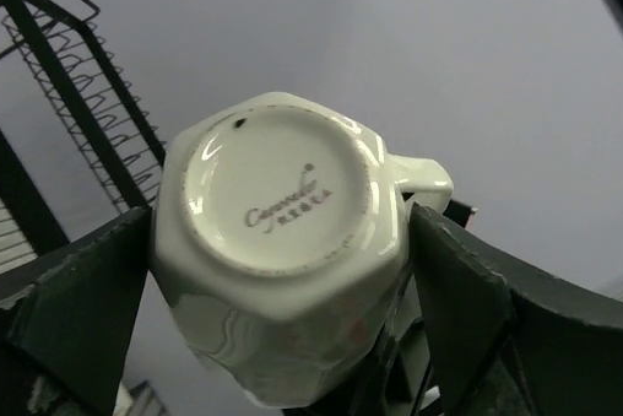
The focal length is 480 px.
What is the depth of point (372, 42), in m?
0.746
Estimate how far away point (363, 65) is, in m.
0.746
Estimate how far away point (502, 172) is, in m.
0.751
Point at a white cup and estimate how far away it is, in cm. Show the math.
Position in the image: (281, 241)
Opposite edges: (162, 183), (389, 305)
Apparent size = √((389 − 162)² + (305 − 183)²) = 258 px
Actual size ≈ 6.9 cm
Distance from the camera = focal length × actual size / apparent size = 480 × 6.9 / 258 = 12.8 cm
